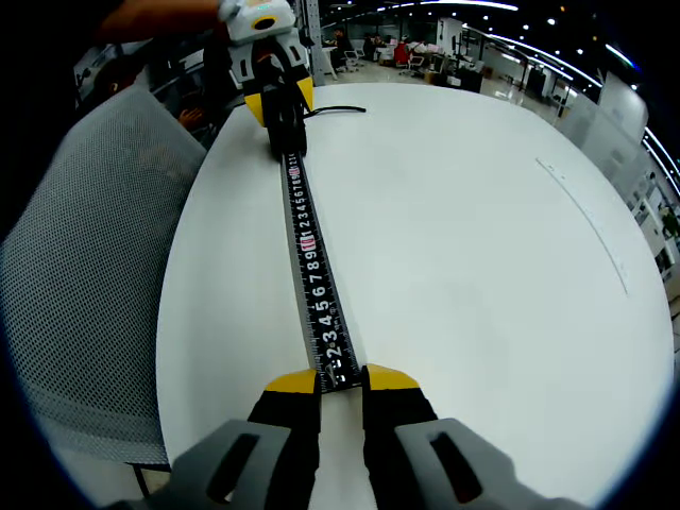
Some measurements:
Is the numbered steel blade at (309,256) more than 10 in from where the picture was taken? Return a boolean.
false

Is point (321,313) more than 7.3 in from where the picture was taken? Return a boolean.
false

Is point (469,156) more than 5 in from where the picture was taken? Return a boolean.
true

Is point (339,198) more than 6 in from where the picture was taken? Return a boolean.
true

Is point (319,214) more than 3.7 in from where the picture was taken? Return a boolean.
true

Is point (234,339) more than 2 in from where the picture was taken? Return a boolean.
true

